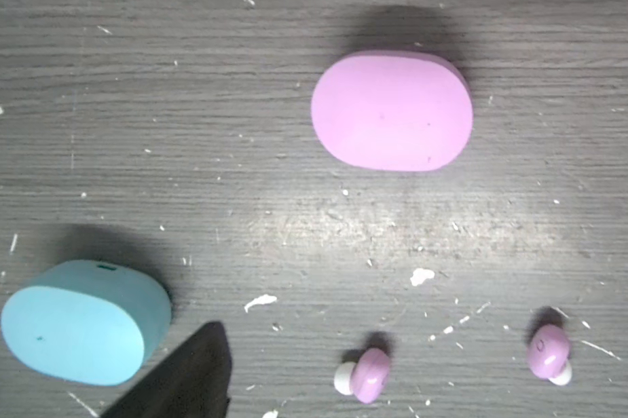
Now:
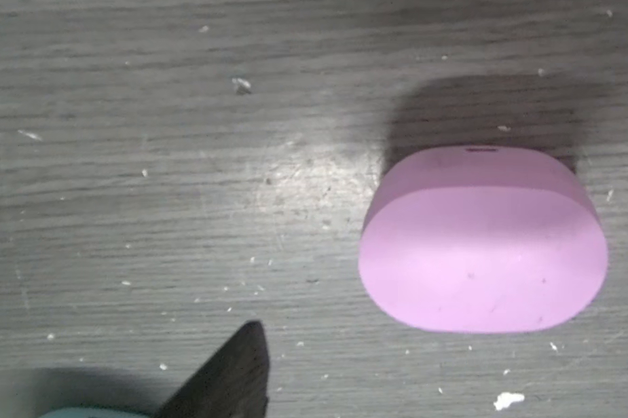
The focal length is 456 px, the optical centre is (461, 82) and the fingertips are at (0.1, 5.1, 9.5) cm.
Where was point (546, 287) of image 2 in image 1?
[431, 130]
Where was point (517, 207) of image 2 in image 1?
[412, 70]
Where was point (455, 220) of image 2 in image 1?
[373, 75]
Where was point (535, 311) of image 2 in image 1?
[426, 151]
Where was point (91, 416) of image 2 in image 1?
[101, 264]
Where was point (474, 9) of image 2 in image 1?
out of view
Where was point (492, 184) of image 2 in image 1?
[399, 56]
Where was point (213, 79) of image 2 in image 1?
out of view
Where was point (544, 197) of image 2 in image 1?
[431, 66]
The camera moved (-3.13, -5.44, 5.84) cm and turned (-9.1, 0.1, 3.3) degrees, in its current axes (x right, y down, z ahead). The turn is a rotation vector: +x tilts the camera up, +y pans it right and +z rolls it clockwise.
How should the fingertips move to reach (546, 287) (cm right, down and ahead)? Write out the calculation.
Same point in image 1: (431, 130)
Lens distortion: small
With the camera's turn undone = (431, 130) rotated by (9.1, -0.1, -3.3) degrees = (431, 59)
Disparity in y = 59 - 287 = -228 px
Pixels from centre = 59 - 82 = -23 px
Depth = (focal length · move down - pixels from centre · move ahead) / disparity = (456 · (-5.44) - (-23) · 5.84) / (-228) = (-2480.64 - (-134.32)) / (-228) = -2346.32 / (-228) = 10.3 cm
Right of the camera ≈ 1.9 cm
Down from the camera ≈ 4.3 cm
Offset = (right, down, depth) - fingertips = (1.9, 4.3, 10.3) - (0.1, 5.1, 9.5) = (1.8, -0.8, 0.8) cm
Between the fingers? maybe
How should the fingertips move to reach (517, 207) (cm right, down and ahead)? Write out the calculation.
Same point in image 1: (412, 70)
Lens distortion: small
With the camera's turn undone = (412, 70) rotated by (9.1, -0.1, -3.3) degrees = (408, 0)
Disparity in y = 0 - 207 = -207 px
Pixels from centre = 0 - 82 = -82 px
Depth = (focal length · move down - pixels from centre · move ahead) / disparity = (456 · (-5.44) - (-82) · 5.84) / (-207) = (-2480.64 - (-478.88)) / (-207) = -2001.76 / (-207) = 9.7 cm
Right of the camera = (x - centre x) · depth / focal length = (517 - 461) · 9.7 / 456 = 1.2 cm
Down from the camera = (y - centre y) · depth / focal length = (207 - 82) · 9.7 / 456 = 2.7 cm
Offset = (right, down, depth) - fingertips = (1.2, 2.7, 9.7) - (0.1, 5.1, 9.5) = (1.1, -2.4, 0.2) cm
Between the fingers? no
